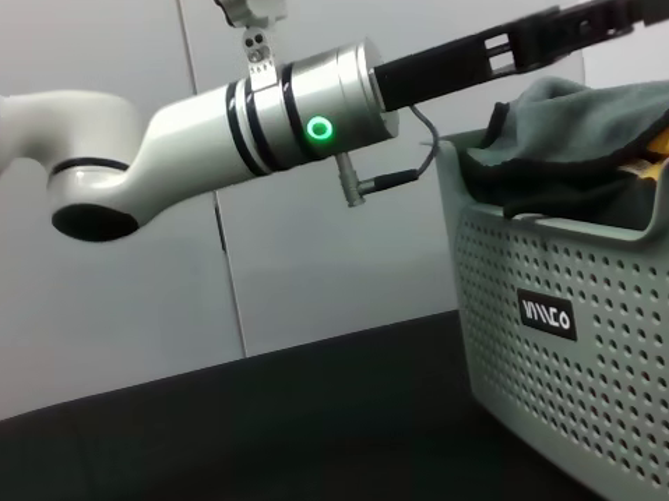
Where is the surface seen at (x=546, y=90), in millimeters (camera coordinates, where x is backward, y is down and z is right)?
(-550, -104, 138)

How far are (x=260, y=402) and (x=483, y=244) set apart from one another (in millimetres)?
256

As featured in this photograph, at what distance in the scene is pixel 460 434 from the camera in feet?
1.875

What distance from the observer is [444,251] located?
0.832 m

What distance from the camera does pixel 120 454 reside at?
2.063ft

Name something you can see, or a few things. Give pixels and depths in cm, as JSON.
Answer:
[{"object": "box", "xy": [630, 363], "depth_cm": 39.8}]

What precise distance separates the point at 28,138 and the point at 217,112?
10.9 centimetres

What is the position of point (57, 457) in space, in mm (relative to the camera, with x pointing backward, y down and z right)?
(-643, 156, -208)

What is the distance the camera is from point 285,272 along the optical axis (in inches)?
31.23

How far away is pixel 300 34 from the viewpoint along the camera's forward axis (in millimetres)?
766

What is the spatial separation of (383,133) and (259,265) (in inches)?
14.94

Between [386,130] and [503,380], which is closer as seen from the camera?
[386,130]

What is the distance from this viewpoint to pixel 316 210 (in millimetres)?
792

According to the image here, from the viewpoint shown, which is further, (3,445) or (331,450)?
(3,445)

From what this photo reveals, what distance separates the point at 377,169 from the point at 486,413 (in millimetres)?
288

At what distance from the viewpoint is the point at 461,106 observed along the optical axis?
2.702 ft

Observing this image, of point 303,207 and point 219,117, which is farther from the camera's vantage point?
point 303,207

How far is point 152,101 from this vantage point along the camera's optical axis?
73.4 cm
